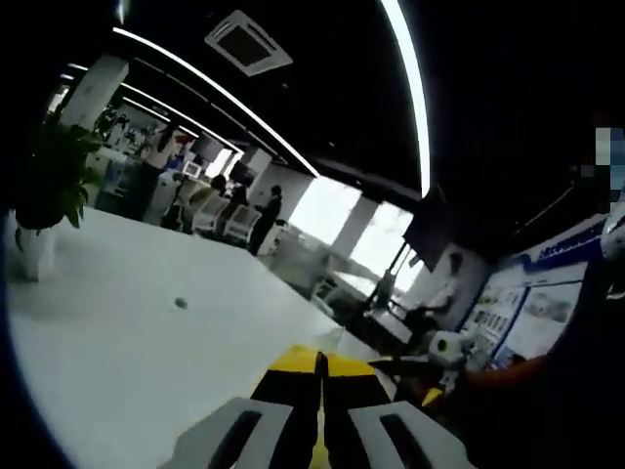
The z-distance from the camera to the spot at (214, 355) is 37.9 cm.
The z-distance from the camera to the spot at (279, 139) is 391.0 cm.
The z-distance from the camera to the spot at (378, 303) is 112.5 cm.
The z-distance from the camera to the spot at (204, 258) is 81.4 cm.
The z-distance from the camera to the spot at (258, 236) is 357.0 cm.
